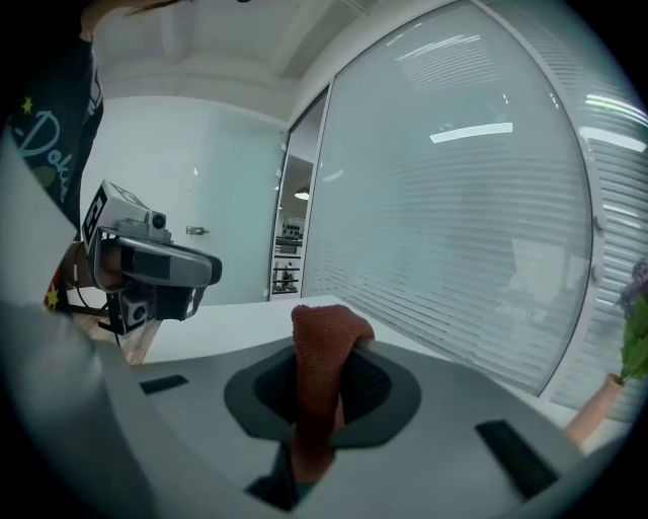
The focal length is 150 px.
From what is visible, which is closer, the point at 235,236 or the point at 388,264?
the point at 388,264

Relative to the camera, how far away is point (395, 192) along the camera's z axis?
1.508ft

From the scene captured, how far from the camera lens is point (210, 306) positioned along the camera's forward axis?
40.5 centimetres

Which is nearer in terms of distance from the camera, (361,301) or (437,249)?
(437,249)

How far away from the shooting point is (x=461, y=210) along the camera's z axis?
0.30 m

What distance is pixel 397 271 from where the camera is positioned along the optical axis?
0.45 meters

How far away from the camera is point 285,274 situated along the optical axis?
8.312 feet

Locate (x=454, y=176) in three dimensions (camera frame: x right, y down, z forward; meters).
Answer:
(0.336, -0.217, 0.305)

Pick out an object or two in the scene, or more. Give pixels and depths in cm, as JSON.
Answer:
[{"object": "cloth", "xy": [321, 391], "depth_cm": 6.5}]

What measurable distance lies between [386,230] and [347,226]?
0.20 metres

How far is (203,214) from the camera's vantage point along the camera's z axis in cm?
123.1

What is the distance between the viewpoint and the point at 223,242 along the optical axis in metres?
1.39

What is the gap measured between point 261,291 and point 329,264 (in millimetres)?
1300

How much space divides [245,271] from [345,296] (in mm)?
1352

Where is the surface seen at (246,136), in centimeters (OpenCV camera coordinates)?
(-89.0, -135.5, 130.4)

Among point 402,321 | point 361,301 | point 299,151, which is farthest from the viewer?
point 299,151

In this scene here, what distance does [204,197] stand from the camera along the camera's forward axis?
47.61 inches

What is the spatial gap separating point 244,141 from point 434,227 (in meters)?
1.94
